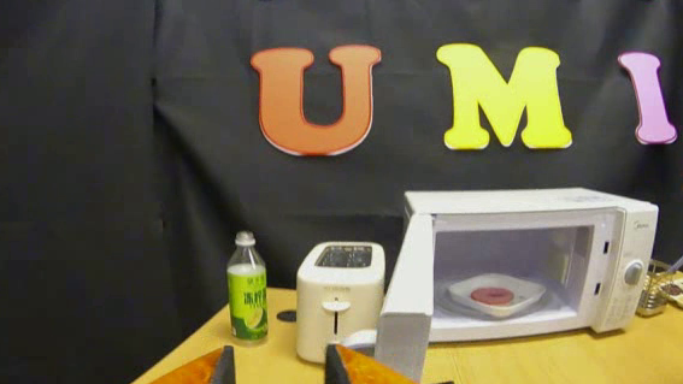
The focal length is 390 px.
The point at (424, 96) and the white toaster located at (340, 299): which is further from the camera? point at (424, 96)
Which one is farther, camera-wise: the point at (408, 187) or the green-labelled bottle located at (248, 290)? point at (408, 187)
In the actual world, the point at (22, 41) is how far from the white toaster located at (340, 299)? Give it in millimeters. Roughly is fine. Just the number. 811
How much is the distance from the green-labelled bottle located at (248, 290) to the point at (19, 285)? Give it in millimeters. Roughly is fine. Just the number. 503
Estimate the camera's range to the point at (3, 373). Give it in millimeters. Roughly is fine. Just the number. 475
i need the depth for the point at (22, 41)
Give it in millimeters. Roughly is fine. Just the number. 518
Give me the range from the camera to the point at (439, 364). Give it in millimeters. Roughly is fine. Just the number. 479
